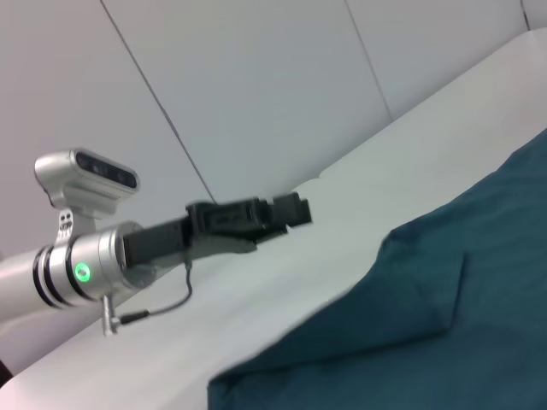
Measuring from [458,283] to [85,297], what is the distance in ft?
1.054

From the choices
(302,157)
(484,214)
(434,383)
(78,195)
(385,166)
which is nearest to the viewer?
(434,383)

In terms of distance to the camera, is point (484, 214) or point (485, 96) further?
point (485, 96)

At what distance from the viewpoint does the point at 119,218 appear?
2.686 ft

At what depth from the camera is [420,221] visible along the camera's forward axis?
1.890 ft

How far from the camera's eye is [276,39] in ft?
2.862

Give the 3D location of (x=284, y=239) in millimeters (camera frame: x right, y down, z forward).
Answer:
(8, 47, 742)

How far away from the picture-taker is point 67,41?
0.737m

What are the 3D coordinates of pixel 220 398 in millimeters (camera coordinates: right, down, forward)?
(-53, 175, 475)

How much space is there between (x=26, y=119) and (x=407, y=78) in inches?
26.31

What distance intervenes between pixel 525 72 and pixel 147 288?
72.0 centimetres

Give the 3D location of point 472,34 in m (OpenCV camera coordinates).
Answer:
(0.387, -0.345, 1.046)

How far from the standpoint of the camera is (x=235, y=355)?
0.540 meters

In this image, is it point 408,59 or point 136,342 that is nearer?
point 136,342

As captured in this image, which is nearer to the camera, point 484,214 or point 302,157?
point 484,214

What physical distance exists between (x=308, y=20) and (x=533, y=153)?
0.452 meters

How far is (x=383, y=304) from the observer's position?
480 millimetres

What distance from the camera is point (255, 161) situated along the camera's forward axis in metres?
0.900

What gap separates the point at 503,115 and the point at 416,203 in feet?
0.757

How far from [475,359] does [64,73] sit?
650 millimetres

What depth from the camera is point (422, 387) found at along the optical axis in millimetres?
381

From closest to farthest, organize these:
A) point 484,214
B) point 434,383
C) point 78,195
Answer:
point 434,383
point 78,195
point 484,214

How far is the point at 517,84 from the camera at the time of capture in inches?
33.28
